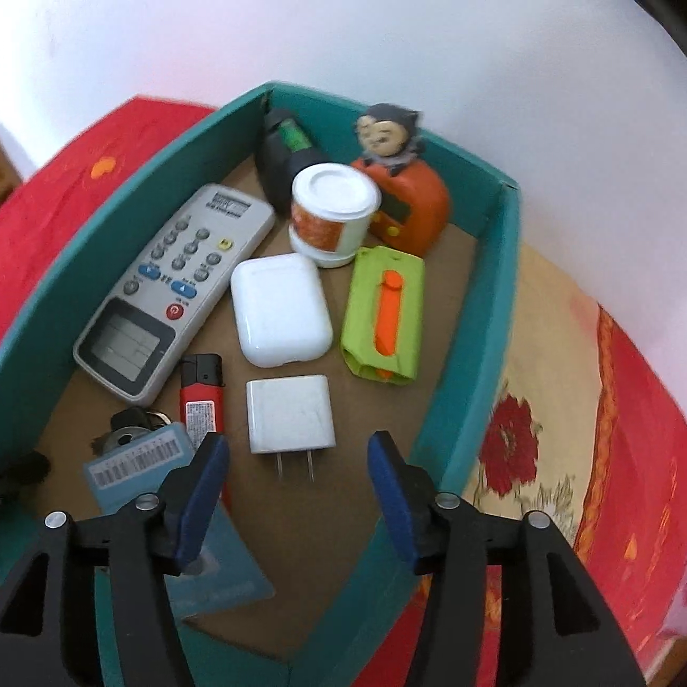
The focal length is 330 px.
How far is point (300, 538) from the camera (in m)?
0.131
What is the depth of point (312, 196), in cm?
13.8
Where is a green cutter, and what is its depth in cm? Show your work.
Position in the image: (382, 325)
Edge pixels: (346, 308), (422, 320)
Size in pixels = √((422 - 346)² + (320 - 308)²) = 77 px
Physical size ≈ 3.8 cm
Distance = focal length × physical size / size in pixels = 330 × 3.8 / 77 = 16.3 cm
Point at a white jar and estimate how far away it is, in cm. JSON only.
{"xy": [335, 198], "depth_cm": 13.8}
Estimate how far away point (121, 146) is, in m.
0.213
